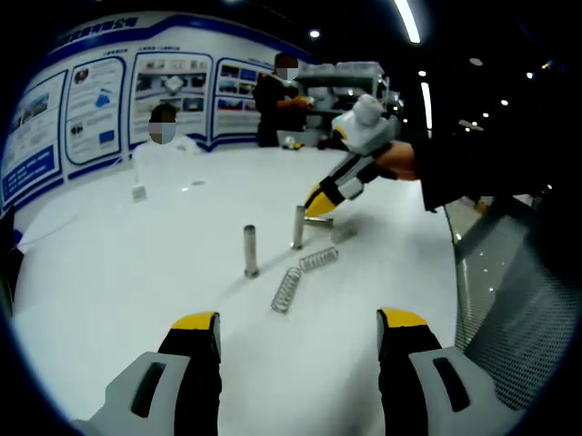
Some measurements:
Question: How far does the surface at <231, 298> lie from the point of view of this shot?
Answer: In this image, the depth of the surface at <231, 298> is roughly 169mm.

Question: Kindly provide the distance between the surface at <231, 298> and the surface at <165, 190>.
Answer: The straight-line distance between the surface at <231, 298> and the surface at <165, 190> is 400mm.

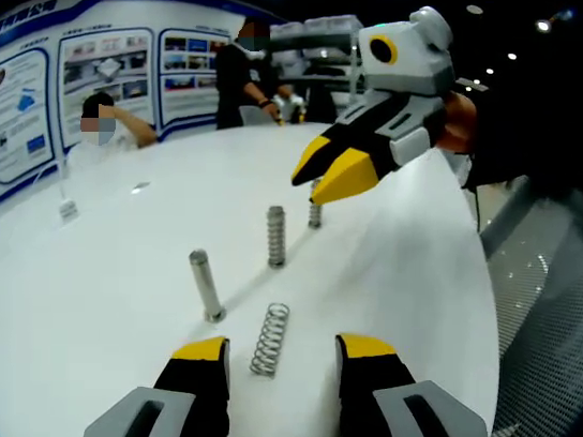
Question: How far does the surface at <182, 125> lie from the point of view of this shot?
Answer: In this image, the depth of the surface at <182, 125> is roughly 2076mm.

Question: Kindly provide the distance between the surface at <345, 307> and the surface at <250, 177>.
Answer: The straight-line distance between the surface at <345, 307> and the surface at <250, 177> is 322mm.

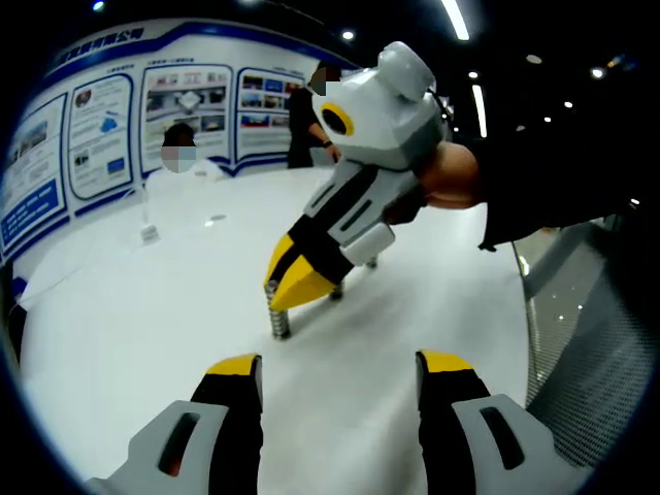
Question: How far does the surface at <363, 420> lie from the point of view of this shot?
Answer: In this image, the depth of the surface at <363, 420> is roughly 117mm.

Question: Kindly provide the distance between the surface at <266, 405> and the surface at <355, 171>.
Answer: The straight-line distance between the surface at <266, 405> and the surface at <355, 171> is 186mm.

